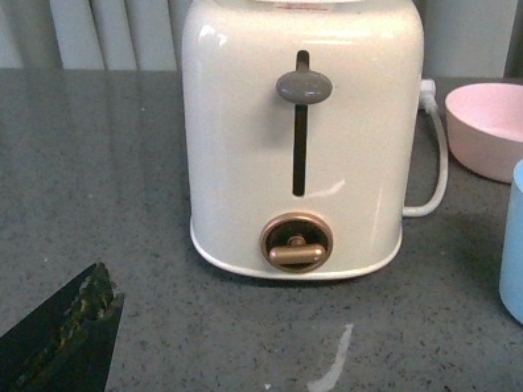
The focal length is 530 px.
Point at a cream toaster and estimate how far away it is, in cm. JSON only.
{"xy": [301, 79], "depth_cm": 22.9}
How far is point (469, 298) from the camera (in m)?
0.31
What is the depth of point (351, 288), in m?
0.32
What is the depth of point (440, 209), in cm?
39.5
